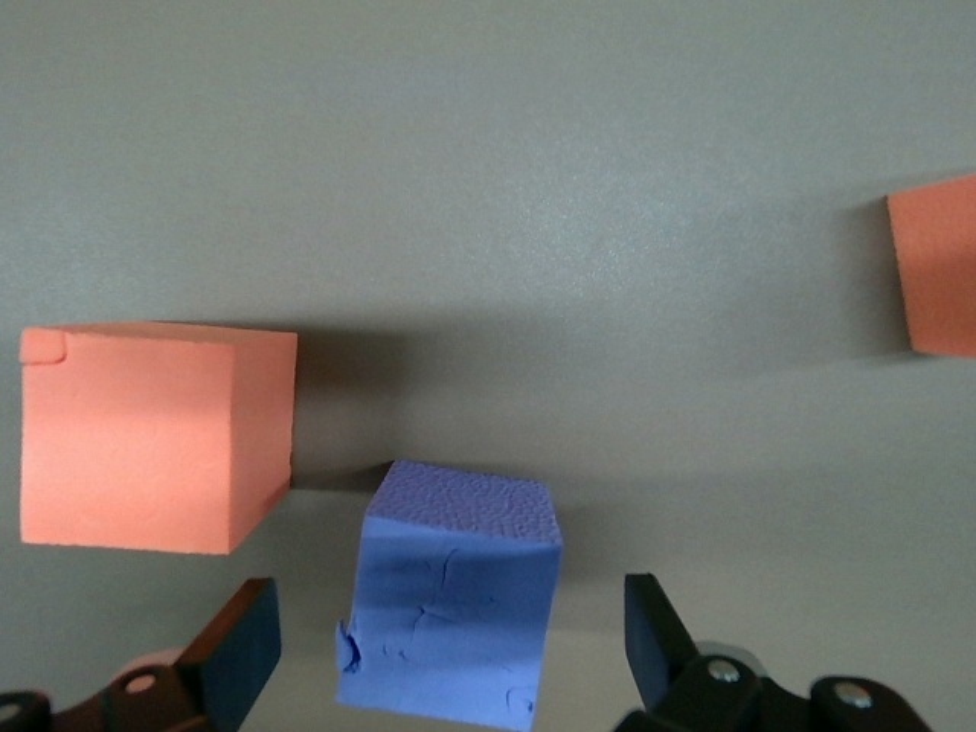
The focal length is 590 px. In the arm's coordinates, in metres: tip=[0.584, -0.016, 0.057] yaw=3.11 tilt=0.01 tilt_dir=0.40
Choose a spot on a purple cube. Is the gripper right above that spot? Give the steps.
Purple cube: at (452, 597)
Spot straight below the gripper: (453, 573)
Offset right in the image ~ -0.001 m
Offset up in the image ~ -0.007 m
Image right, in the arm's axes = (cos(yaw), sin(yaw)) = (cos(3.11), sin(3.11)) = (-1.000, 0.032)
Image up, in the arm's axes = (-sin(yaw), cos(yaw)) = (-0.032, -1.000)
Move = offset right * image right + offset up * image up = -0.001 * (-1.000, 0.032) + (-0.007) * (-0.032, -1.000) = (0.001, 0.007) m
Goal = tip + move = (0.584, -0.016) + (0.001, 0.007) = (0.585, -0.009) m
Distance to move = sqrt(0.001**2 + 0.007**2) = 0.007 m
Lined up (within 0.02 m)? 0.007 < 0.02, so yes
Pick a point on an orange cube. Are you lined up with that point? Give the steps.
Orange cube: at (153, 433)
Spot straight below the gripper: (453, 573)
Offset right in the image ~ -0.082 m
Offset up in the image ~ 0.042 m
Image right, in the arm's axes = (cos(yaw), sin(yaw)) = (cos(3.11), sin(3.11)) = (-1.000, 0.032)
Image up, in the arm's axes = (-sin(yaw), cos(yaw)) = (-0.032, -1.000)
Move = offset right * image right + offset up * image up = -0.082 * (-1.000, 0.032) + 0.042 * (-0.032, -1.000) = (0.081, -0.045) m
Goal = tip + move = (0.584, -0.016) + (0.081, -0.045) = (0.665, -0.061) m
Distance to move = sqrt(0.081**2 + (-0.045)**2) = 0.093 m
Lined up (within 0.02 m)? 0.093 >= 0.02, so no
